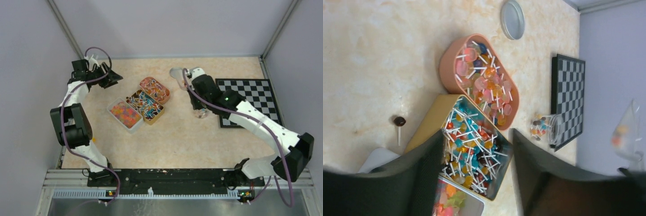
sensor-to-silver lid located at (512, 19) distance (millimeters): 445
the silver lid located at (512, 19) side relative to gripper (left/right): right
